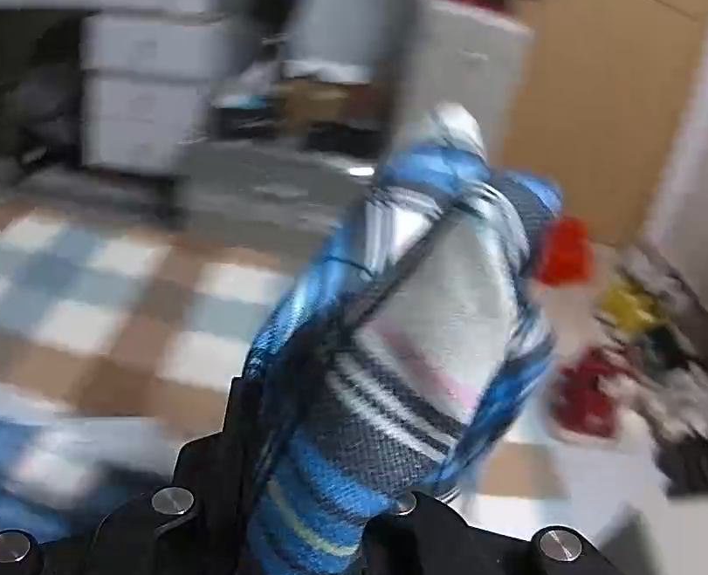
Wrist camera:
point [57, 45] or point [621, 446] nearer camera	point [621, 446]
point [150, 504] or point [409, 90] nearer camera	point [150, 504]
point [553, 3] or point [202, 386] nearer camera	point [202, 386]
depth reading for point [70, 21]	133 cm
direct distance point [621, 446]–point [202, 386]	108 cm
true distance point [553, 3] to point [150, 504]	195 cm
